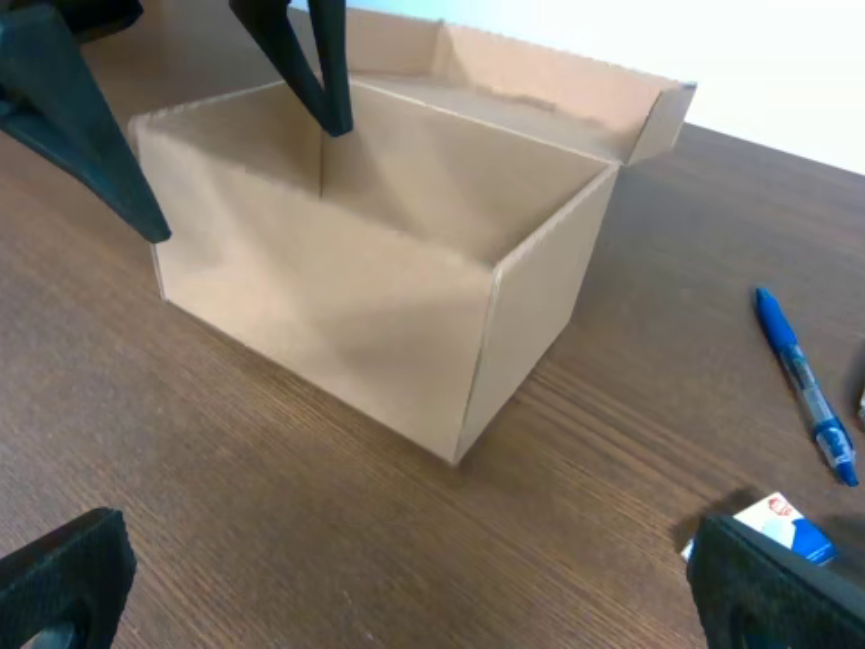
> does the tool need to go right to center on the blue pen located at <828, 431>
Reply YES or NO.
YES
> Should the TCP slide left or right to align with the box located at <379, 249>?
left
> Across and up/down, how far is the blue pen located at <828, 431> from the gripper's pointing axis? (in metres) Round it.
0.20 m to the right / 0.10 m down
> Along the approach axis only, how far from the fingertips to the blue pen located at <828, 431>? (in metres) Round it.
0.17 m
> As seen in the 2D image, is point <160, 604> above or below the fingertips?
below
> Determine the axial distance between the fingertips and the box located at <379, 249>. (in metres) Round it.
0.14 m
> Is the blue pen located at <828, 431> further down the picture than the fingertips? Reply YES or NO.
NO
